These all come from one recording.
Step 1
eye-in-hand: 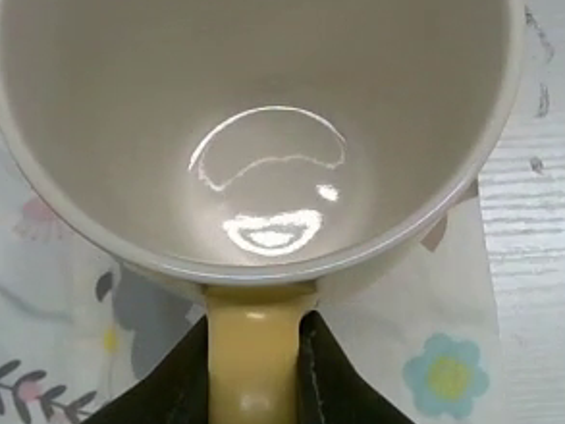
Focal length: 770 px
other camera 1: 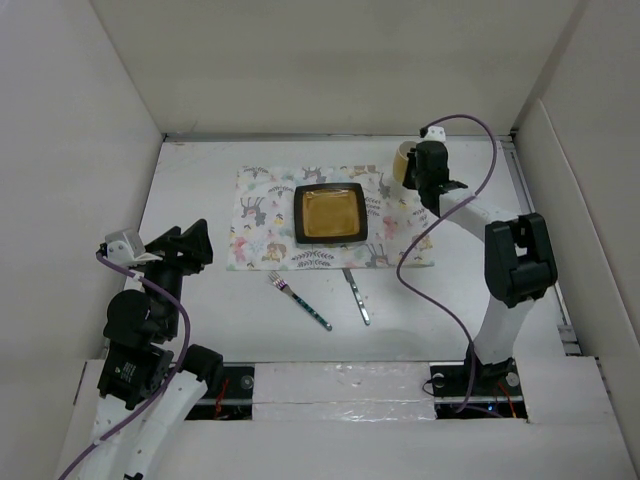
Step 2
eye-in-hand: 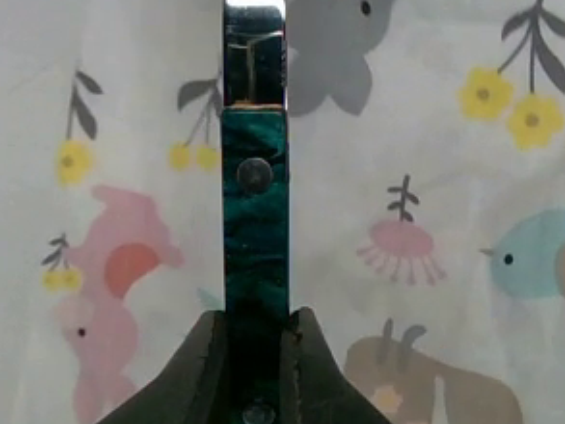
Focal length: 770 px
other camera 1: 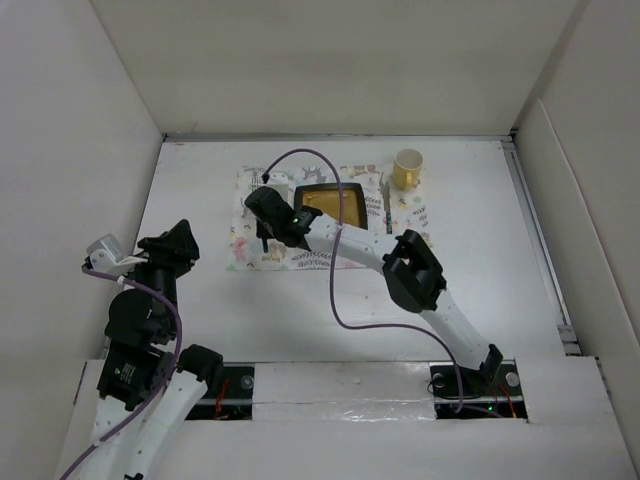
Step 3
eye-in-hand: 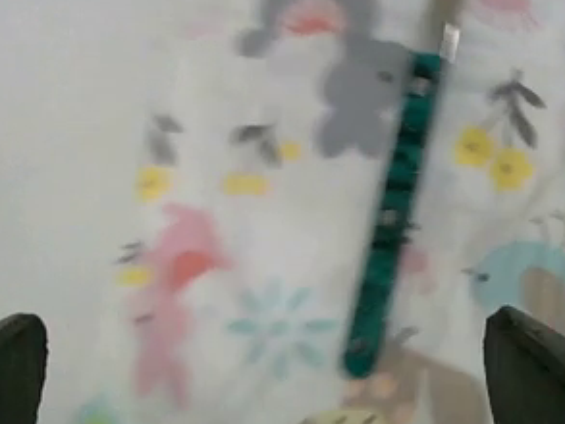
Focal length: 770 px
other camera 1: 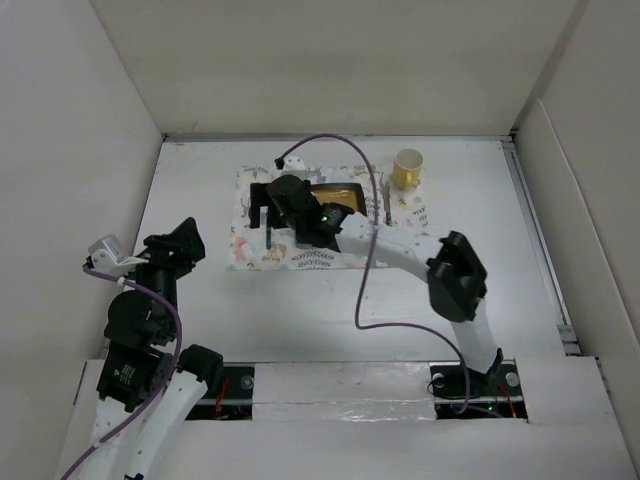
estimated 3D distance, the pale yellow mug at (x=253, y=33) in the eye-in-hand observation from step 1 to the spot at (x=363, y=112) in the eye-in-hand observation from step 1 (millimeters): 30
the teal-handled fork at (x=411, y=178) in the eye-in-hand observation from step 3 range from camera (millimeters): 267
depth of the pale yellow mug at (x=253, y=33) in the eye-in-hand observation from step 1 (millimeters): 166
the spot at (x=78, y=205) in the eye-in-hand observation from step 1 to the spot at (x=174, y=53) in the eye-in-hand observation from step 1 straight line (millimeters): 57
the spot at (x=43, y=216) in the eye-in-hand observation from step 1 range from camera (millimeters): 266
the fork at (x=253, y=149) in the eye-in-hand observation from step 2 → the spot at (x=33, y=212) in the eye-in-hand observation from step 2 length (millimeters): 135
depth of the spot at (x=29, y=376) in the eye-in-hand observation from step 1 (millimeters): 255
